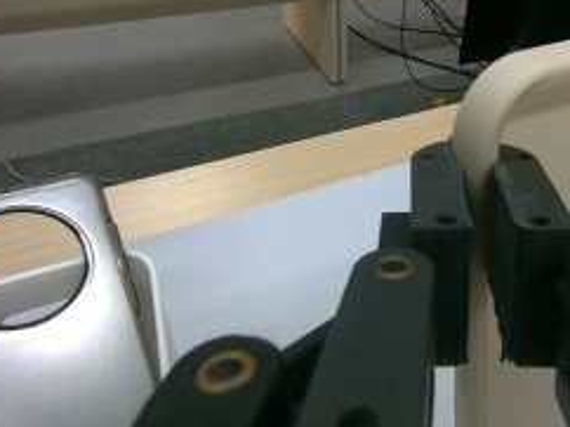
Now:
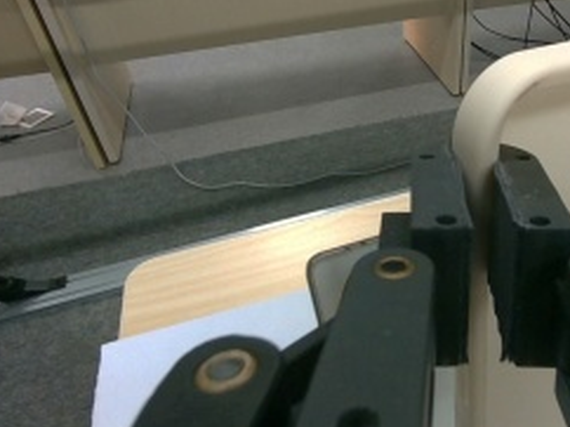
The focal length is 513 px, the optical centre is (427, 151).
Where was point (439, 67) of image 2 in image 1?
[318, 54]
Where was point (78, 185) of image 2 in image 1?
out of view
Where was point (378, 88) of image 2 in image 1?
[253, 77]
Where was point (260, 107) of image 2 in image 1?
[118, 97]
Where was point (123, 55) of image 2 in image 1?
out of view
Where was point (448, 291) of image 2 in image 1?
on the gripper
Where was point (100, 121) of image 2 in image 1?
out of view
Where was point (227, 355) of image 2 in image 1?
on the gripper
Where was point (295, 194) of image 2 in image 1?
hidden
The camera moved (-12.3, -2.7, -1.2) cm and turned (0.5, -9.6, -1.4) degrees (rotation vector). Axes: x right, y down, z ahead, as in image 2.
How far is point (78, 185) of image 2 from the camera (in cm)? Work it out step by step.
In image 1: out of view, so can't triangulate
Depth ≈ 153.1 cm
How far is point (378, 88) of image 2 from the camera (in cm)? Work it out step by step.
In image 1: (253, 77)
Lens distortion: small
Corrected for the turn = (253, 77) rotated by (-0.5, 9.6, 1.4) degrees = (346, 81)
Parallax in x = 346 - 378 = -32 px
Pixels from centre = 346 - 427 = -81 px
Depth = (focal length × move right - pixels from centre × move ahead) / parallax = (513 × (-12.3) - (-81) × (-1.2)) / (-32) = (-6309.9 - 97.2) / (-32) = -6407.1 / (-32) = 200.2 cm
